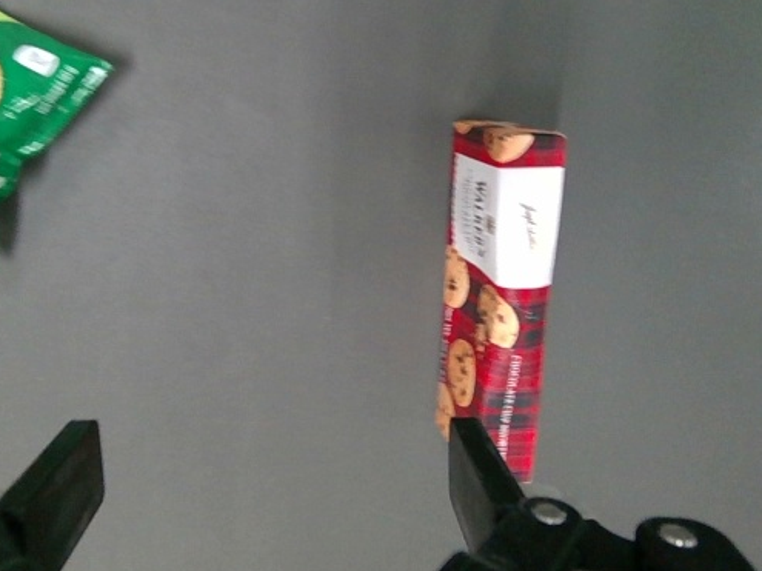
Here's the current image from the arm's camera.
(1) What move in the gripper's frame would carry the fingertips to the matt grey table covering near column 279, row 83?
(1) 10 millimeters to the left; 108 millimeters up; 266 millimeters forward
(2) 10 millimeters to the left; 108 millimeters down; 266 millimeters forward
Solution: 1
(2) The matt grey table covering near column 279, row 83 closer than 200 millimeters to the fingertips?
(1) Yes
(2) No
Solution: 2
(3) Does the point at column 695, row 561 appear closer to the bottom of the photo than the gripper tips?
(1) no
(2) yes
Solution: 2
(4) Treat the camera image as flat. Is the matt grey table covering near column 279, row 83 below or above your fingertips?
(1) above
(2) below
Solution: 1
